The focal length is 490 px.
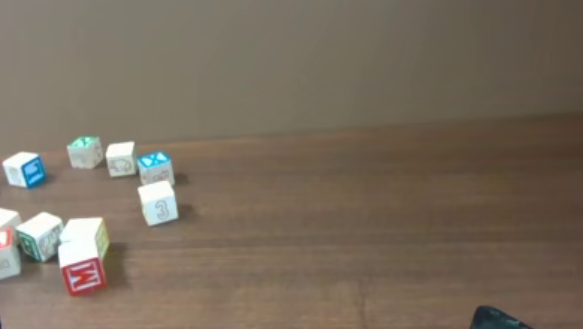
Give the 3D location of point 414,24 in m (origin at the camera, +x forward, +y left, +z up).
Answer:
(0.585, -0.142, 0.164)

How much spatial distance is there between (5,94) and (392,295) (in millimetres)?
525

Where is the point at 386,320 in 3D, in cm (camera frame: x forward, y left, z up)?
(34.5, -6.3, -10.7)

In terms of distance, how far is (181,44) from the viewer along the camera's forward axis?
0.57 metres

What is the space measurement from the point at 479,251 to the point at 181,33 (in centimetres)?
39.3

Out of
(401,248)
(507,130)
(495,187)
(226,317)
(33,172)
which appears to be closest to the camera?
(226,317)

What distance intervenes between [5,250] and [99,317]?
11.0 cm

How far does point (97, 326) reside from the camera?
34.0 centimetres

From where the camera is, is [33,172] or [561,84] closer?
[33,172]

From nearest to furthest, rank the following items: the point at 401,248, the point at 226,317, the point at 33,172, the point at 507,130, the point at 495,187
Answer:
the point at 226,317 → the point at 401,248 → the point at 495,187 → the point at 33,172 → the point at 507,130

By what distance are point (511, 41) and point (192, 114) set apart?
15.63 inches

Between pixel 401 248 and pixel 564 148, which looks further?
pixel 564 148

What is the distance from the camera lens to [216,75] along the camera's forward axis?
594 mm

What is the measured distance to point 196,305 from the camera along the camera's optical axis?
358mm

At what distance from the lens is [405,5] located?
1.881ft

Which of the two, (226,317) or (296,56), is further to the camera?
(296,56)

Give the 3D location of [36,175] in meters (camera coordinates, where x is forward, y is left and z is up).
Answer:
(0.536, 0.299, -0.013)

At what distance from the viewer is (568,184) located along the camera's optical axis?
1.626 feet

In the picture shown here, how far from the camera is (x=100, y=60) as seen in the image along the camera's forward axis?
572 millimetres

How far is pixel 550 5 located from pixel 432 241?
348 millimetres

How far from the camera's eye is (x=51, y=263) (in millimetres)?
404

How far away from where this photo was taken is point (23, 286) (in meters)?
0.38

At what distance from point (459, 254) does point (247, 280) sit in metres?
0.17
